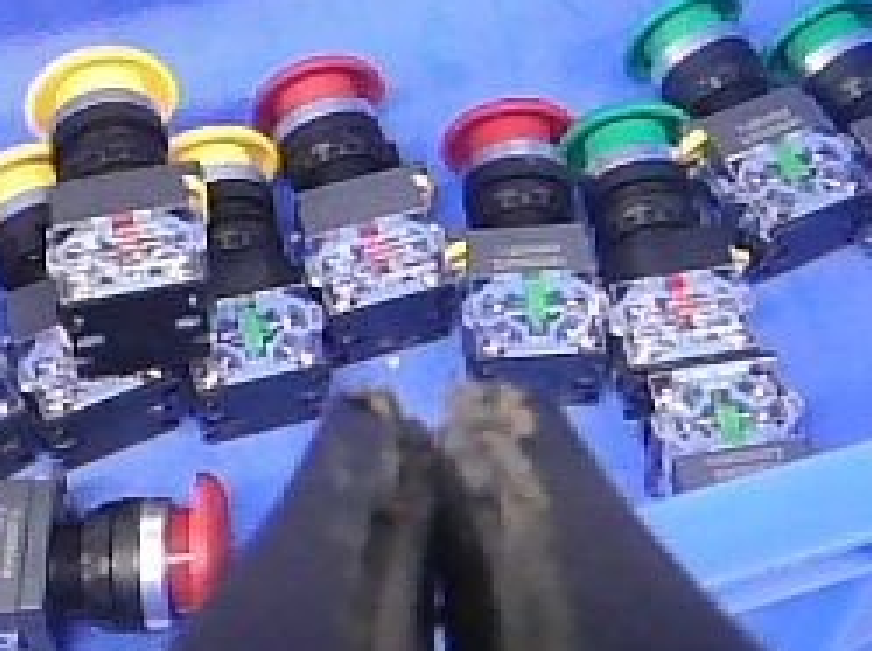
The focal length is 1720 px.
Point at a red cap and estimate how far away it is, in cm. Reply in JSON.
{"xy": [516, 117], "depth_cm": 45.8}
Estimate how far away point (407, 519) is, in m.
0.09
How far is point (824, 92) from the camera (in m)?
0.47
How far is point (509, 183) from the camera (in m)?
0.45
